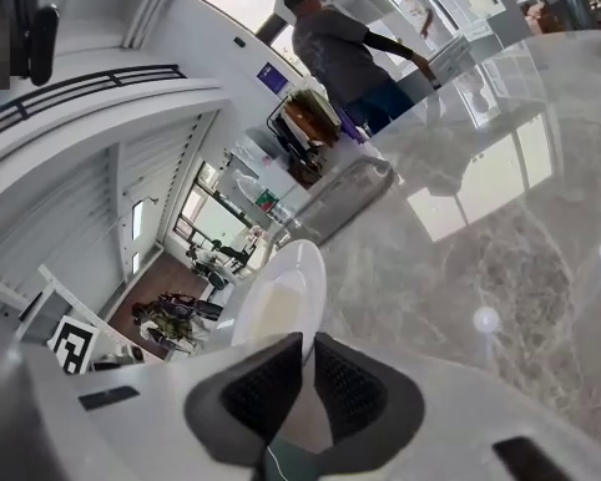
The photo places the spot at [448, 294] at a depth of 0.11 meters.
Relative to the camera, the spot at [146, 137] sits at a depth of 2.08 meters.
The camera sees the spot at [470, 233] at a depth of 0.13 meters.
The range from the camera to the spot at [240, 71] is 2.37 meters.
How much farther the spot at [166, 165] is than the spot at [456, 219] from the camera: 2.97 meters.
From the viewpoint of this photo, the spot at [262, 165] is 2.92 meters away.
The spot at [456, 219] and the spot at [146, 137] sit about 3.38 meters from each other.
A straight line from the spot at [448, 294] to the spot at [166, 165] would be 4.33 meters long.
